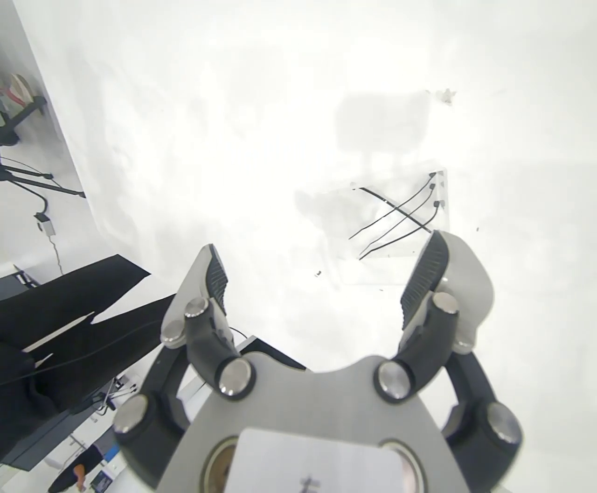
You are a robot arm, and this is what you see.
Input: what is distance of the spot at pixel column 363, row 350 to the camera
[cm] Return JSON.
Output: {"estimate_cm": 28.5}
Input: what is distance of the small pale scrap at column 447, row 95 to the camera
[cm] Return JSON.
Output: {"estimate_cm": 14.6}
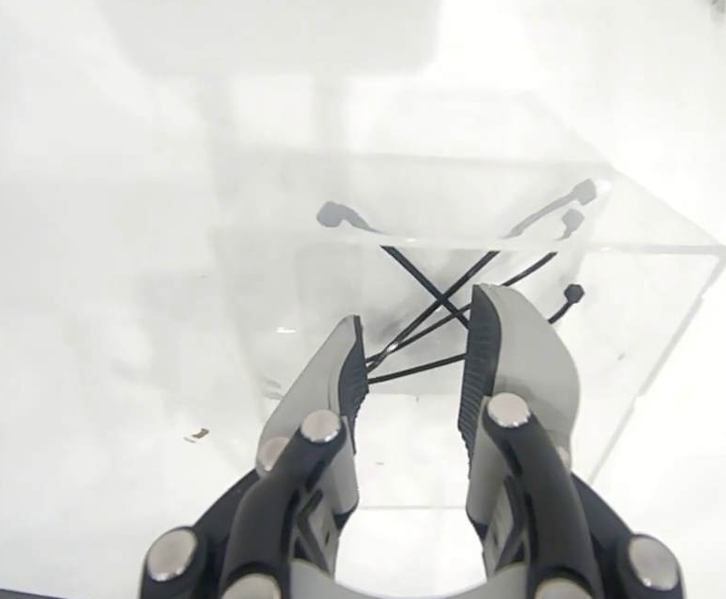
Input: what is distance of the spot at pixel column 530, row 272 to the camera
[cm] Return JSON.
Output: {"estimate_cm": 12.2}
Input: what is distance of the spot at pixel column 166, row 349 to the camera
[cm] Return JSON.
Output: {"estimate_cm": 14.7}
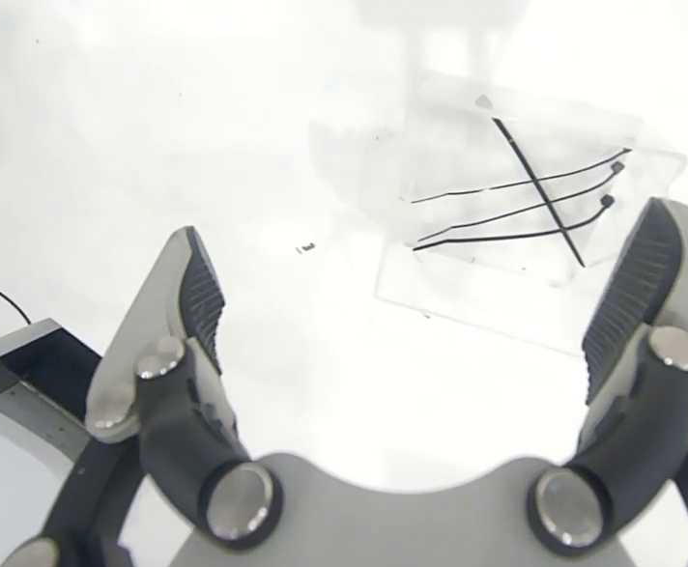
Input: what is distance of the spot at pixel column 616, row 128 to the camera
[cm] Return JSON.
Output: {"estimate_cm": 15.0}
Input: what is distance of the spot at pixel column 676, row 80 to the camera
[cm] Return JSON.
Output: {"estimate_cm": 13.3}
